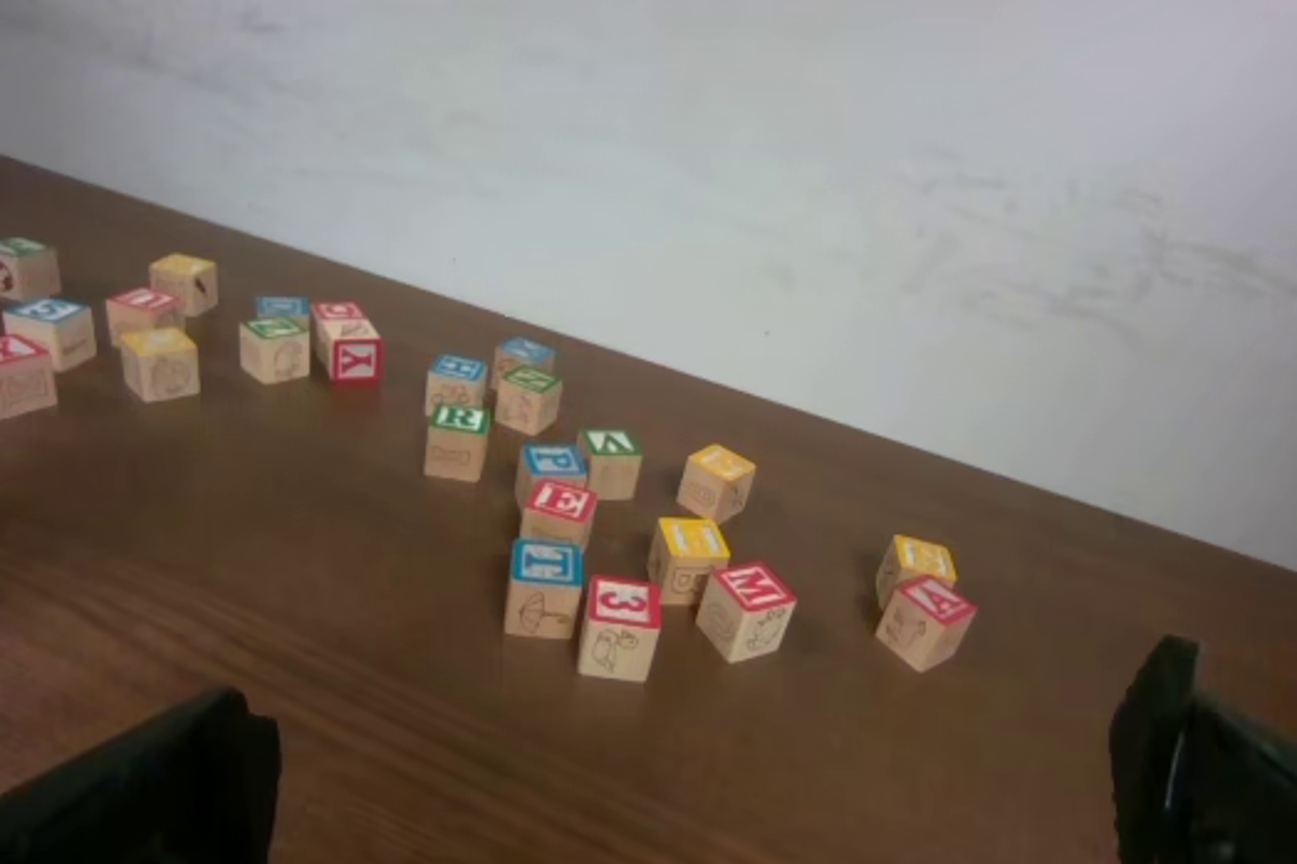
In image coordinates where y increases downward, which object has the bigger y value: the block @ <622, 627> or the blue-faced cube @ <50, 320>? the block
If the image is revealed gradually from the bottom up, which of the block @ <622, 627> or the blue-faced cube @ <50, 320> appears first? the block
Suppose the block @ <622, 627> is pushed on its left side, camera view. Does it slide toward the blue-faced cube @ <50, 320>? no
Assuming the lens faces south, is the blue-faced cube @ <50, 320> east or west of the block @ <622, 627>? east
